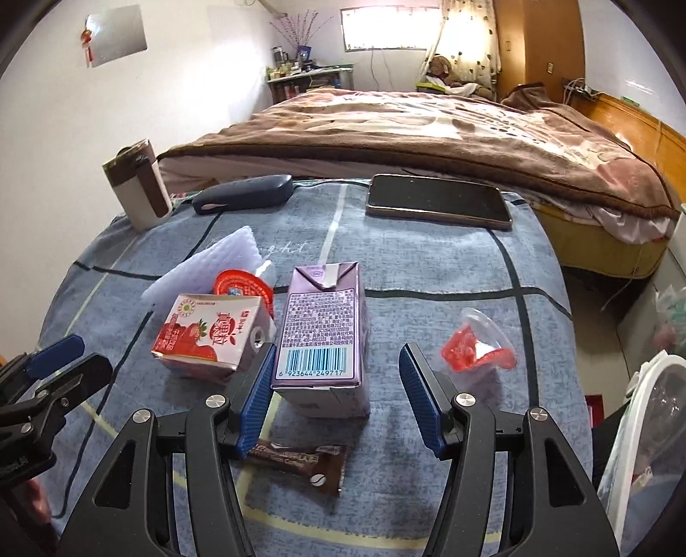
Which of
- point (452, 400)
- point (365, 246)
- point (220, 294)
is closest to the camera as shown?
point (452, 400)

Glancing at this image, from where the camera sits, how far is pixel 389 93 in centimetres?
137.4

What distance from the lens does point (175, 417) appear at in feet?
0.225

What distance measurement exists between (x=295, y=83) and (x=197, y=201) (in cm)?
237.7

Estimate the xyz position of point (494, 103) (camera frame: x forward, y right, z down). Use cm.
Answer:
(120.9, 105.5, -120.2)

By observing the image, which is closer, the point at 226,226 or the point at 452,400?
the point at 452,400

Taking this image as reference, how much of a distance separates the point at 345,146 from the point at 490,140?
478 mm

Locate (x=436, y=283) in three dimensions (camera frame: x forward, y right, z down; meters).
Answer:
(0.186, 0.074, -0.001)

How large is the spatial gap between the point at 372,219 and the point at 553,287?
0.184 meters

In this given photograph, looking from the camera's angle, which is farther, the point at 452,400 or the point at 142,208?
the point at 142,208

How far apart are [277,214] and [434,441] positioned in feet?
0.882

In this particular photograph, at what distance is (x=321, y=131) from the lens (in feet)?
2.258

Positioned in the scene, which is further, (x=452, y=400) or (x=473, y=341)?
(x=473, y=341)

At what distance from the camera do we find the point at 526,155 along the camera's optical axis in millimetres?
542

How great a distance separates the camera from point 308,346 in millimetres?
109

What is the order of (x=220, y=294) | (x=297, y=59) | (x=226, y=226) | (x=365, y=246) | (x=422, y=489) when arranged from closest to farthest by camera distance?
(x=422, y=489), (x=220, y=294), (x=365, y=246), (x=226, y=226), (x=297, y=59)

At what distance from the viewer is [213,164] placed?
0.596m

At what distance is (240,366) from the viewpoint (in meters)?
0.129

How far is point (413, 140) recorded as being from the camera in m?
0.627

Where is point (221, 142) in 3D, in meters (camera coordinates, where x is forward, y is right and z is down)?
(0.592, -0.310, -0.385)

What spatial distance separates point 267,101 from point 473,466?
265.0cm

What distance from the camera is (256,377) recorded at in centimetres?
9.1

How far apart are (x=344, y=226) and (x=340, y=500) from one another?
0.221 metres
